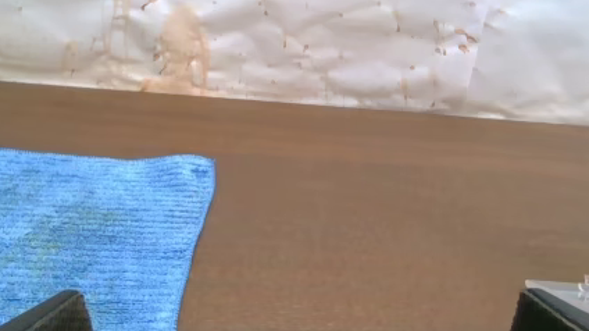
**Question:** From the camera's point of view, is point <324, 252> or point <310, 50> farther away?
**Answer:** Point <310, 50>.

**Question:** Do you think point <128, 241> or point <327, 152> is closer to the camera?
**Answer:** Point <128, 241>.

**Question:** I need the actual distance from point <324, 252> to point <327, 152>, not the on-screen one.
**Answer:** 16.1 cm.

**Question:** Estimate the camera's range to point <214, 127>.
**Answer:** 52.7 cm.

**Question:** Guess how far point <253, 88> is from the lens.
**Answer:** 60.1 cm.

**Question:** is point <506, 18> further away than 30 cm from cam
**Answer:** Yes.

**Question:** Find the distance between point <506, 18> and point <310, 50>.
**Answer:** 25.2 cm.

